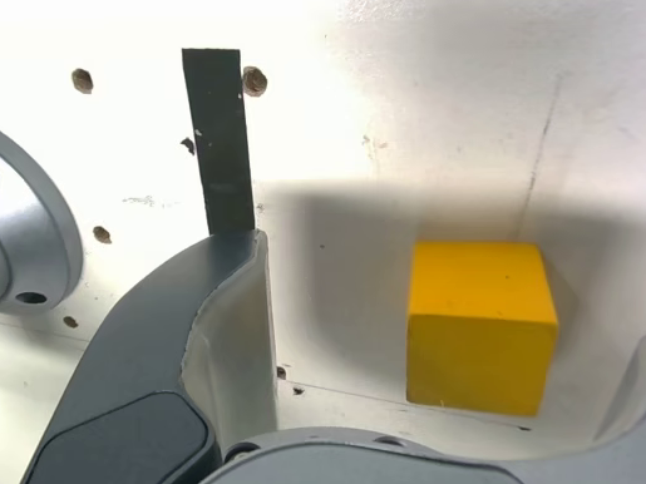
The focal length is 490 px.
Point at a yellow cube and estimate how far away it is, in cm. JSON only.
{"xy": [481, 311], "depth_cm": 13.8}
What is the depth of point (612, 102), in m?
0.130
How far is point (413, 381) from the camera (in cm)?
15.8
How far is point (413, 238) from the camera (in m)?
0.172
